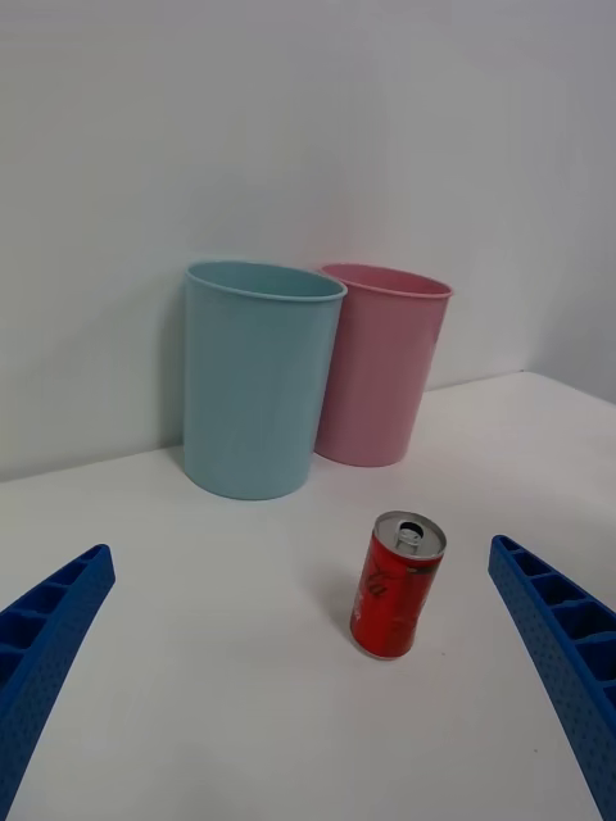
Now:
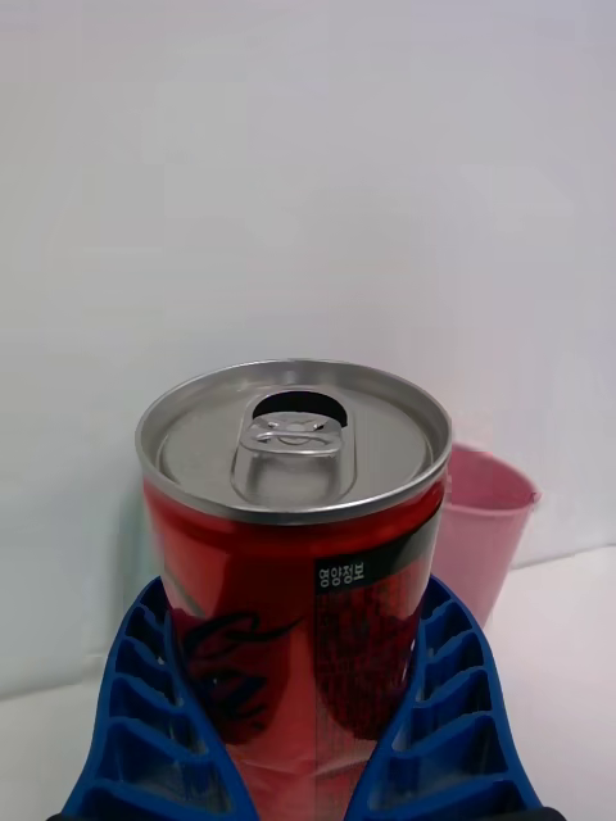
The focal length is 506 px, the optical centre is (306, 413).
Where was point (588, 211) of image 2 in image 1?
[494, 69]
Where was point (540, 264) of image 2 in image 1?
[458, 117]
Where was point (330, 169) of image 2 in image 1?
[295, 38]
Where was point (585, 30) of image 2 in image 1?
out of view
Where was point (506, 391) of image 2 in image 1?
[436, 226]
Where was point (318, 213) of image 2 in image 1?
[289, 75]
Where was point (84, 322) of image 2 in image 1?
[131, 164]
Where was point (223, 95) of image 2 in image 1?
out of view
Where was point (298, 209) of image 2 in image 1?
[274, 72]
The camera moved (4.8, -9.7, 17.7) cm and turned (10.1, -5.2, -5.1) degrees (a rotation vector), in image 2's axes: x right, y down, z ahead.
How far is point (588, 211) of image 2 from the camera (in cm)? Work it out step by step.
Same point in image 1: (494, 69)
Lens distortion: small
Corrected for the turn = (494, 69) rotated by (-10.1, 5.2, 5.1) degrees = (552, 194)
Disparity in x = 552 - 588 = -36 px
Pixels from centre = 552 - 306 = 246 px
Depth = (focal length * move right - pixels from centre * move ahead) / disparity = (506 * 4.8 - 246 * 17.7) / (-36) = (2428.8 - 4354.2) / (-36) = -1925.4 / (-36) = 53.5 cm
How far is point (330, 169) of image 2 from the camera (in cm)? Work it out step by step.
Same point in image 1: (295, 38)
Lens distortion: small
Corrected for the turn = (295, 38) rotated by (-10.1, 5.2, 5.1) degrees = (366, 162)
Disparity in x = 366 - 330 = 36 px
Pixels from centre = 366 - 306 = 60 px
Depth = (focal length * move right - pixels from centre * move ahead) / disparity = (506 * 4.8 - 60 * 17.7) / 36 = (2428.8 - 1062) / 36 = 1366.8 / 36 = 38.0 cm
